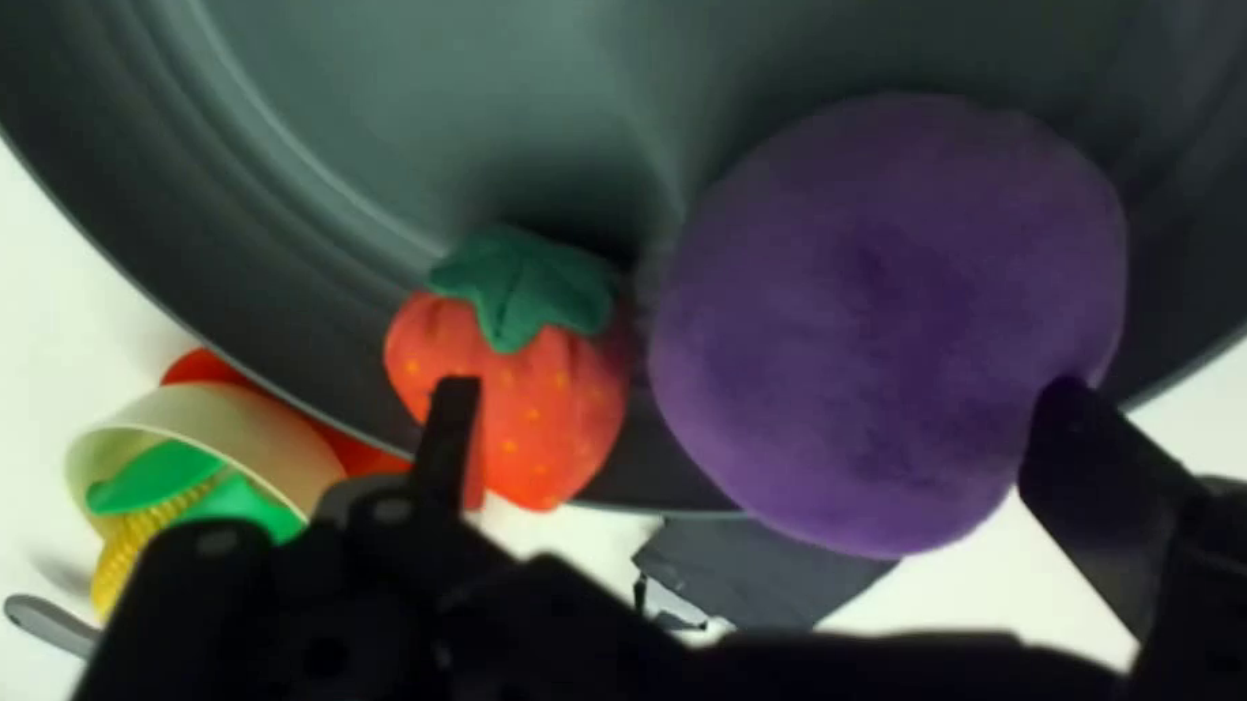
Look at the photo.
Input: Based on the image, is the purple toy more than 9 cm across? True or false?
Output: False
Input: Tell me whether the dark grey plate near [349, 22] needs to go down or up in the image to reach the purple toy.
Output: down
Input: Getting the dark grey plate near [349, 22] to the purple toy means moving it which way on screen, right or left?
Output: right
